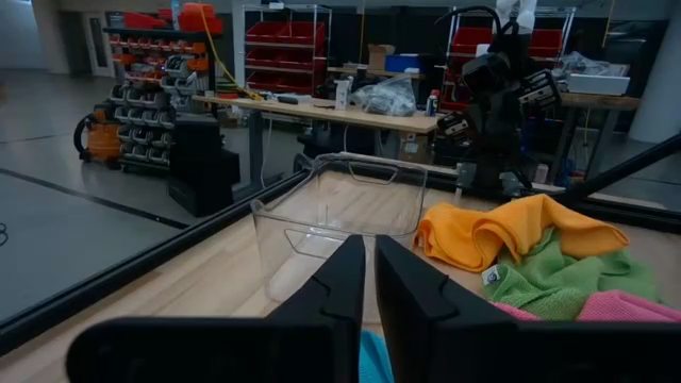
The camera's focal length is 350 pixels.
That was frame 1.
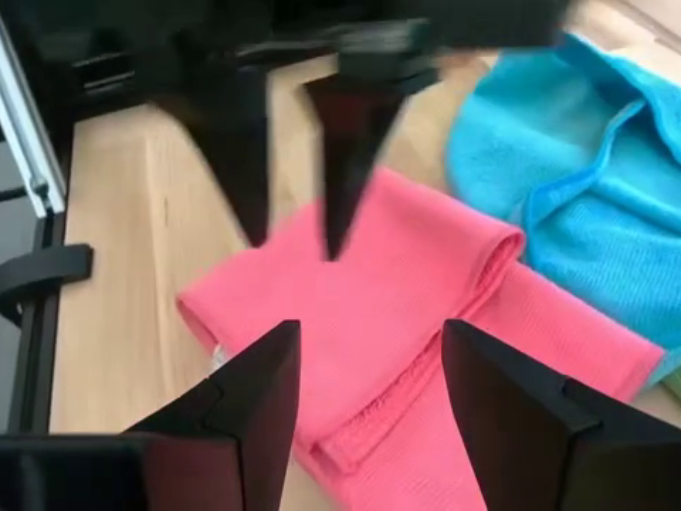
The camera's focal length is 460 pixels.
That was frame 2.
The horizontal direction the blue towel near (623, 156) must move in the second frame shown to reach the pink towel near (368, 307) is left.
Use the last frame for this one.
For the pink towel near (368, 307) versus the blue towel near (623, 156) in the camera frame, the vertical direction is down.
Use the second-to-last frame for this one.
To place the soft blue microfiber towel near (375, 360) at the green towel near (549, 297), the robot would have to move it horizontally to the right in the image.
